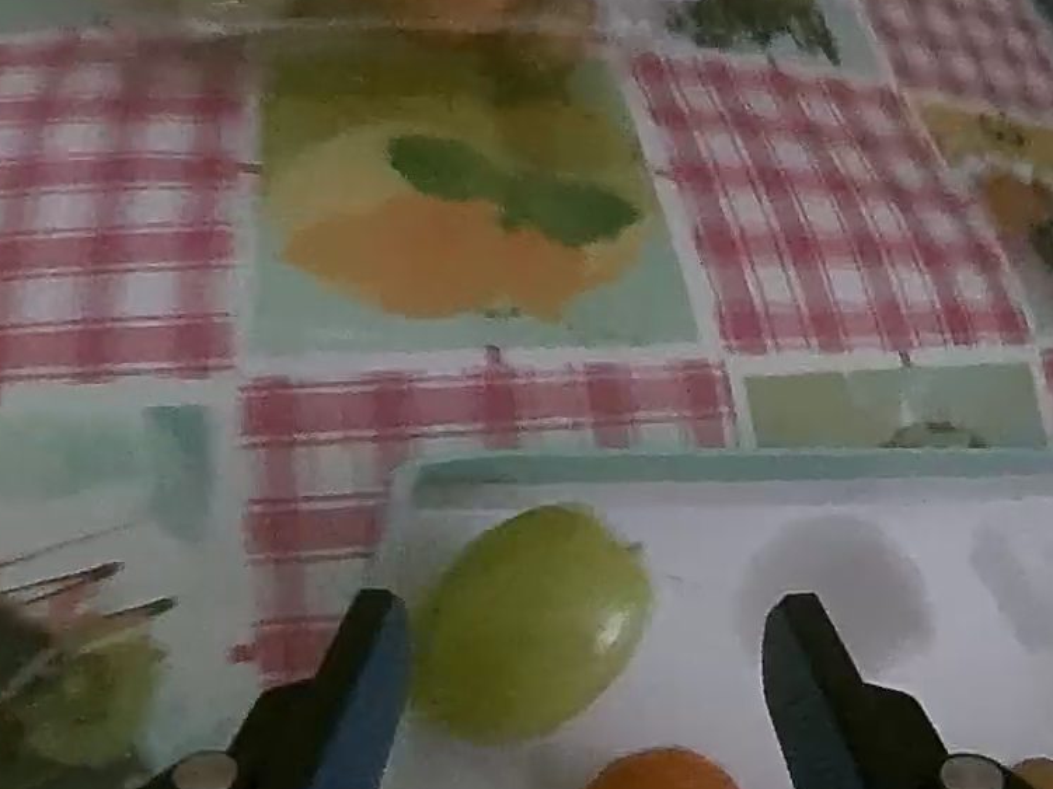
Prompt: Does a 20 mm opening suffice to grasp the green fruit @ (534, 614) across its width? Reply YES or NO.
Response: NO.

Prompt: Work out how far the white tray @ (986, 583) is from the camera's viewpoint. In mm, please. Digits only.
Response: 227

